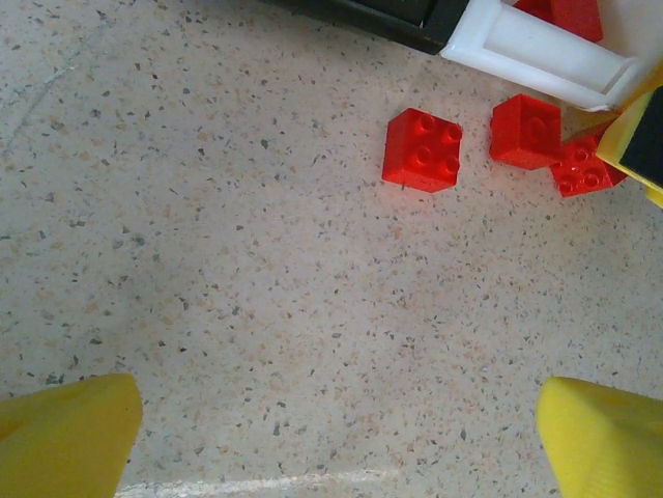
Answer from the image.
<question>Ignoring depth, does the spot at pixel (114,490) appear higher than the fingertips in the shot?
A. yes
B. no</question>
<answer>B</answer>
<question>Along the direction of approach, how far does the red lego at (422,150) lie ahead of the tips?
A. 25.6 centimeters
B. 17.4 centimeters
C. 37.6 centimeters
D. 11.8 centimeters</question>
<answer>D</answer>
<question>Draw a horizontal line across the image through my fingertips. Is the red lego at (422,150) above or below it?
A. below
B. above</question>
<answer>B</answer>
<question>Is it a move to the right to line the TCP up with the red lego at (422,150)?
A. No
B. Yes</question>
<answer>B</answer>
